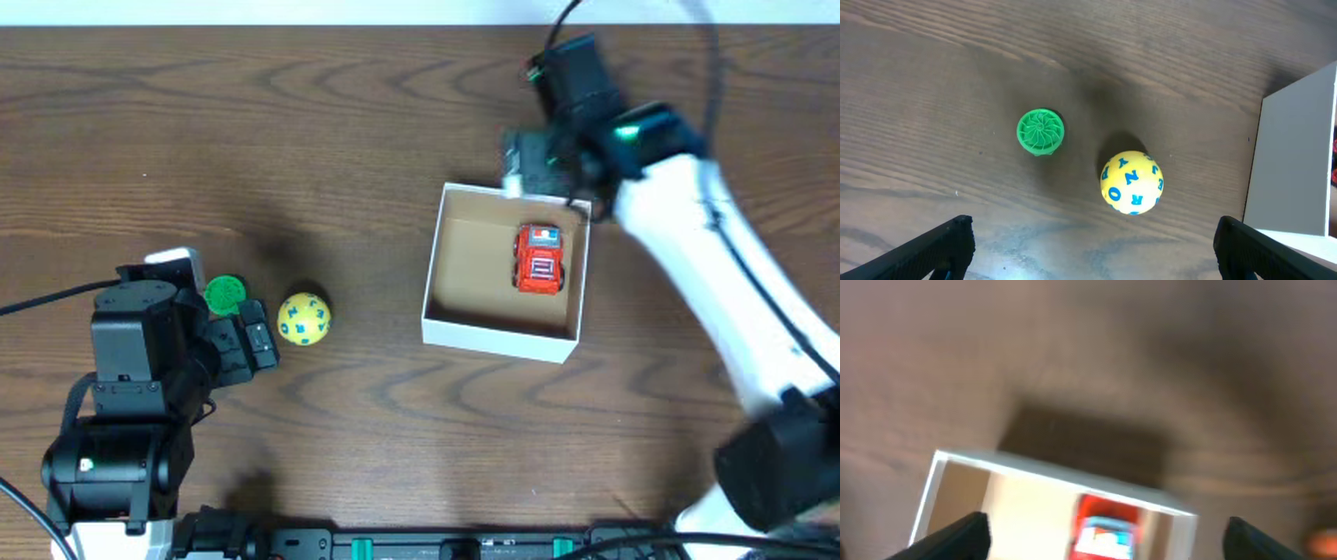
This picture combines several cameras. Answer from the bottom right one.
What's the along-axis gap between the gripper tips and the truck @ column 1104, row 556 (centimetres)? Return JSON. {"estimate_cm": 9.4}
